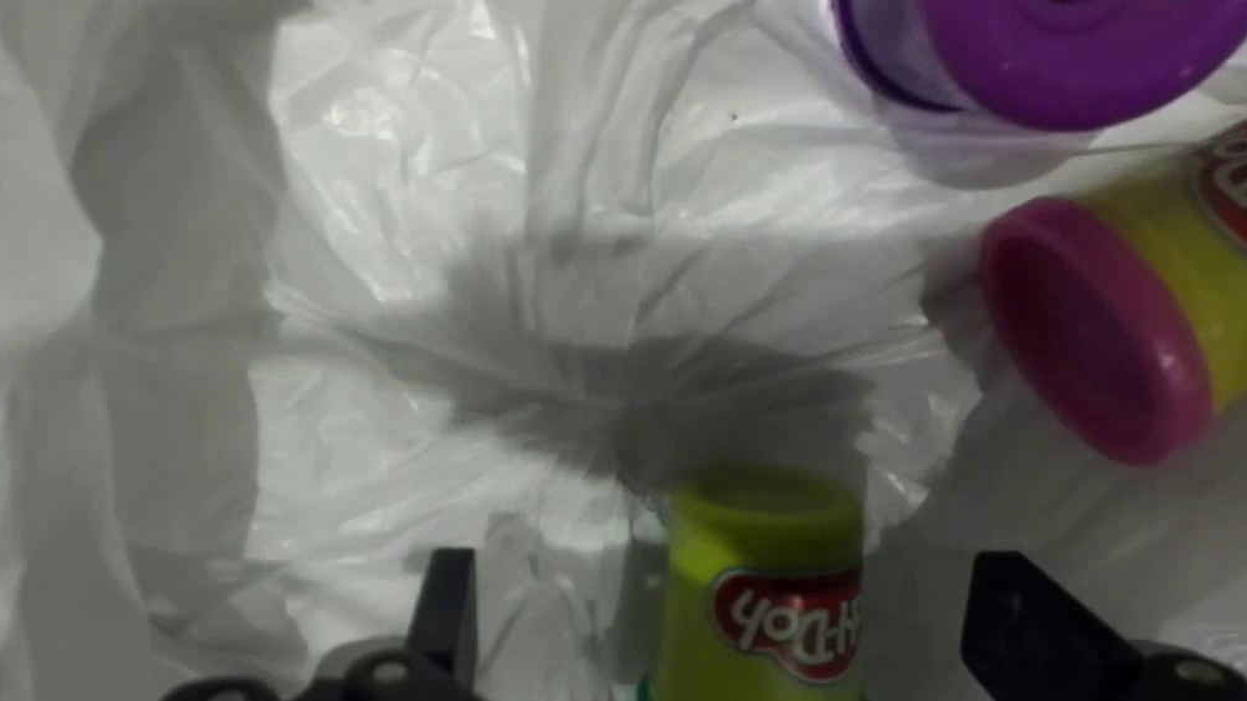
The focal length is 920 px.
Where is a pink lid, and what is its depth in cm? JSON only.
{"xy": [1102, 334], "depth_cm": 15.6}
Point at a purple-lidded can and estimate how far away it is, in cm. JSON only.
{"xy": [1100, 50], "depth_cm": 11.6}
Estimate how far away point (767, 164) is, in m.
0.175
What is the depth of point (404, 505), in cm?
20.7
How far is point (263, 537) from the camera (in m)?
0.212
